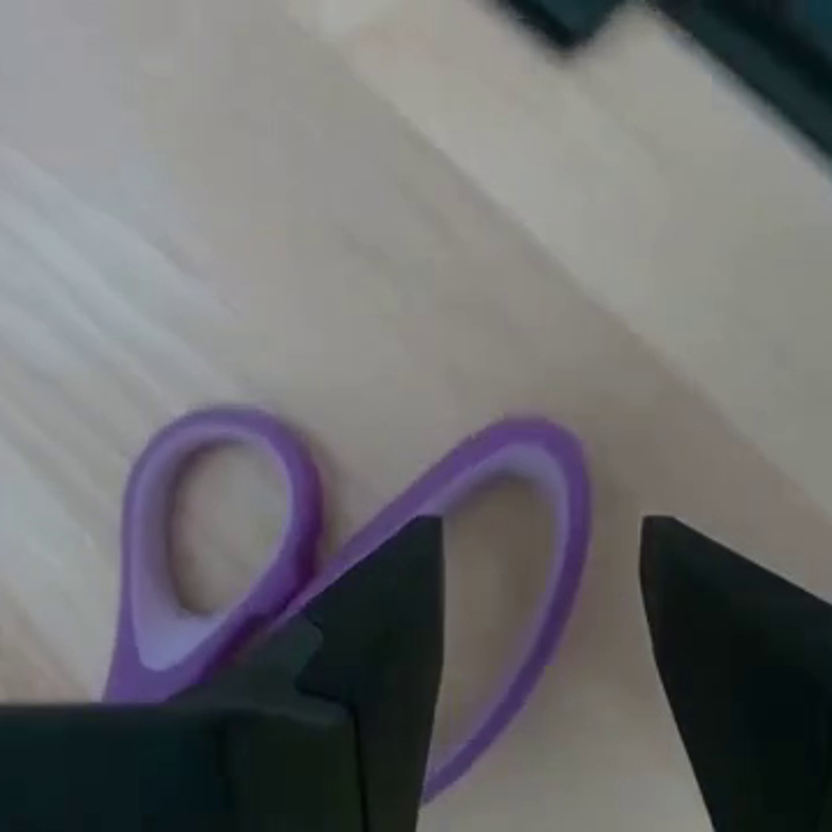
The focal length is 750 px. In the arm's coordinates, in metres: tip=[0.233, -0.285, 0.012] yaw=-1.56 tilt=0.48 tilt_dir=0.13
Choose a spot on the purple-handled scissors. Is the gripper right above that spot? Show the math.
Purple-handled scissors: pixel (176, 643)
Where the gripper would land: (545, 549)
Error right in the picture: about -0.059 m
Error up in the picture: about -0.015 m
Picture right, in the arm's axes = (cos(yaw), sin(yaw)) = (cos(-1.56), sin(-1.56)) = (0.011, -1.000)
Picture up, in the arm's axes = (-sin(yaw), cos(yaw)) = (1.000, 0.011)
Move = error right * picture right + error up * picture up = -0.059 * (0.011, -1.000) + (-0.015) * (1.000, 0.011) = (-0.016, 0.059) m
New position = tip + move = (0.233, -0.285) + (-0.016, 0.059) = (0.217, -0.226) m
Length of the move = sqrt((-0.016)^2 + 0.059^2) = 0.061 m
Lined up (within 0.02 m)? 0.061 >= 0.02, so no
